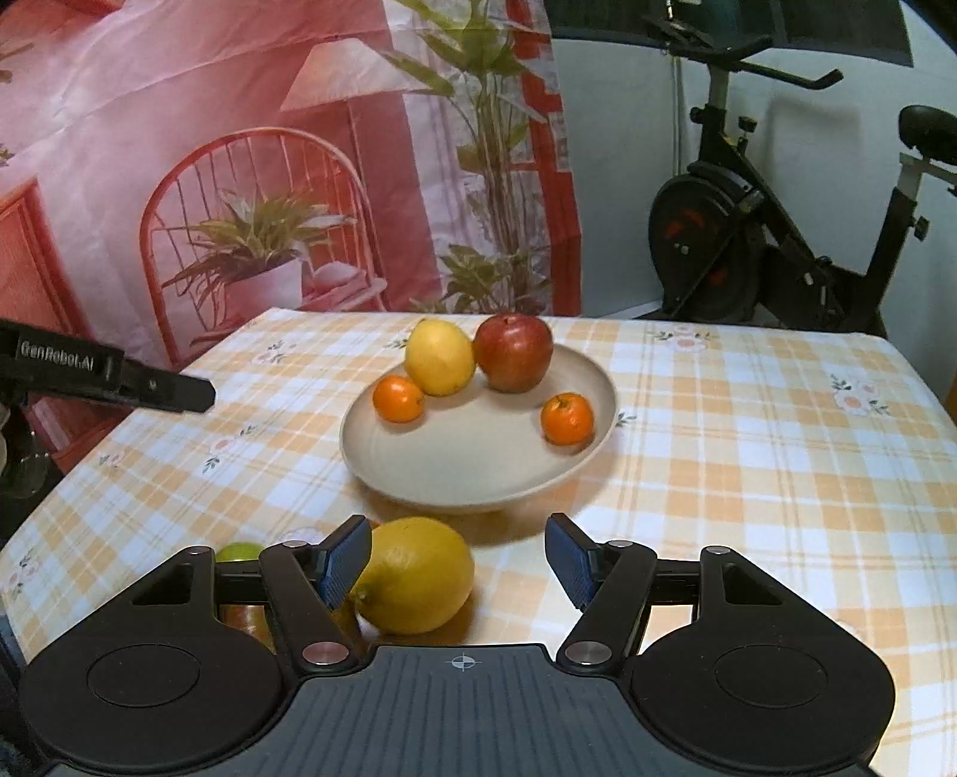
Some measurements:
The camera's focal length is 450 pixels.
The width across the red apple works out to 2.3 in.
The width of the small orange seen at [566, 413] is 1.4 in.
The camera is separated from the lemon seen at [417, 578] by 6.8 in.
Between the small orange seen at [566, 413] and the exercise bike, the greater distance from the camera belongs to the exercise bike.
